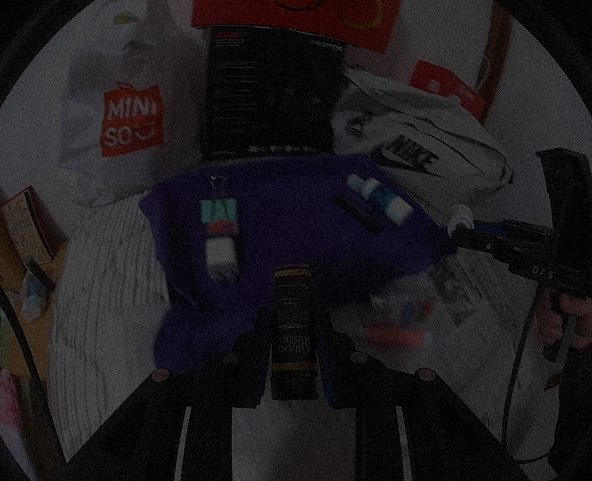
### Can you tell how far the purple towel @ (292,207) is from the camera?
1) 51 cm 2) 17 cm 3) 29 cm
3)

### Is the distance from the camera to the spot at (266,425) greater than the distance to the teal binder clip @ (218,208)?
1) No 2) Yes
1)

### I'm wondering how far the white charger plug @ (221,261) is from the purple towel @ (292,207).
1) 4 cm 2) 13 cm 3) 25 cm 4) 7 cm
2)

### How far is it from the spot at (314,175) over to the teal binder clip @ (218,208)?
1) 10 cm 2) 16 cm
2)

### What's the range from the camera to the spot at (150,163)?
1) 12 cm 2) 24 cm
2)

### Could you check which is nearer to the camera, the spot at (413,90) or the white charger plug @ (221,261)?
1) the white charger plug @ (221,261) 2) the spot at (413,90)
1)

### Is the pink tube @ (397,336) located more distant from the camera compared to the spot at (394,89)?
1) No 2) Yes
1)

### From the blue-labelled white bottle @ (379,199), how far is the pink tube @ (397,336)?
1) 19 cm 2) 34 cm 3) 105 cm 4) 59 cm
1)

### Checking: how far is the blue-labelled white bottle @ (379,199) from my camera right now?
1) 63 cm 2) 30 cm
2)

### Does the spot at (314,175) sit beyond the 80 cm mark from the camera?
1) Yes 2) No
2)

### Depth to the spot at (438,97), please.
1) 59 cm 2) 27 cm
2)

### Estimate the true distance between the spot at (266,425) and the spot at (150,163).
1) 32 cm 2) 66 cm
1)

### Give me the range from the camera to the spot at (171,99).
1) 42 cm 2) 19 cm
2)

